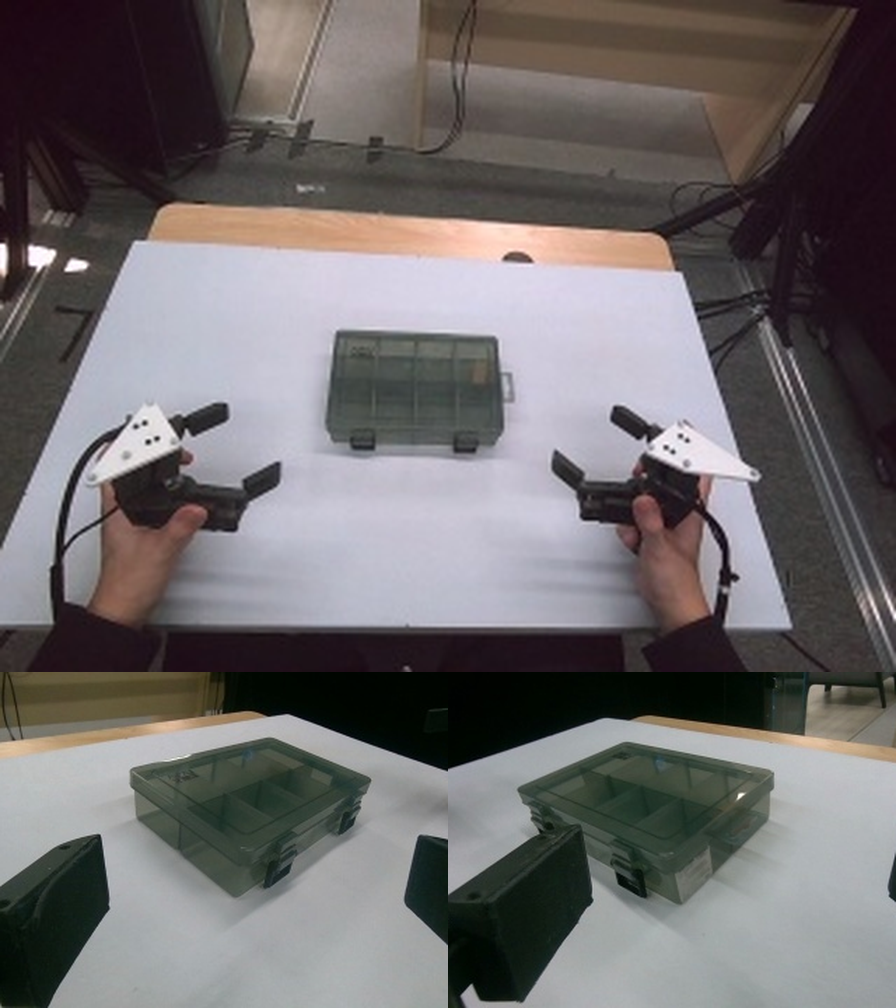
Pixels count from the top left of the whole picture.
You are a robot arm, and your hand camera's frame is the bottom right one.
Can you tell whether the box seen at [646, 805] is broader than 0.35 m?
No

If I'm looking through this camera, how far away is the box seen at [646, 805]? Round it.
Maybe 25 cm.

